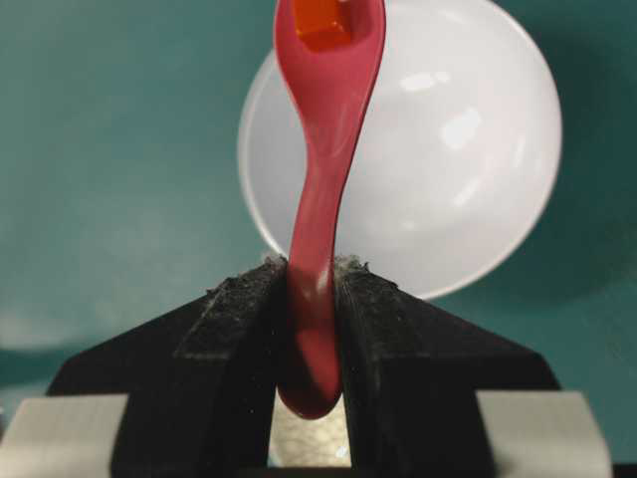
i need the depth for the spot at column 474, row 44
Answer in centimeters. Round it. Answer: 31cm.
Estimate the distance between the camera and the white bowl at pixel column 468, row 150. Answer in centimeters. Round it. Answer: 34cm.
Estimate the distance that separates the spot at column 174, row 102 and the spot at column 510, row 248. Answer in centimeters. Round it. Answer: 25cm.
